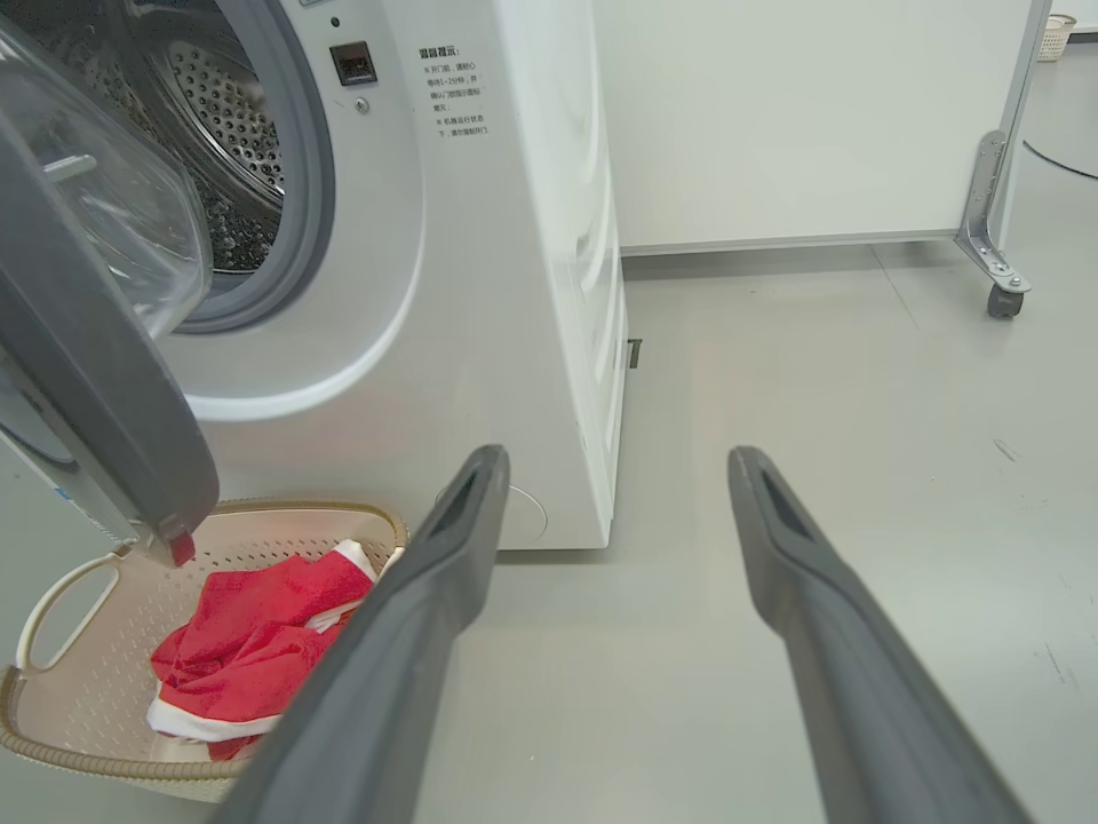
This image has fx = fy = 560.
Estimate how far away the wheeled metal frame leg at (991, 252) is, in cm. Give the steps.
Actual size ≈ 24.9 cm
Endpoints: (976, 159), (1002, 316)
Size in pixels = sqrt((1002 - 976)^2 + (316 - 159)^2) = 159 px
Depth = focal length * actual size / size in pixels = 560 * 24.9 / 159 = 87.7 cm
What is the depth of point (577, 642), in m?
0.538
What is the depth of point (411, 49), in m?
0.297
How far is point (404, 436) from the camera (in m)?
0.486
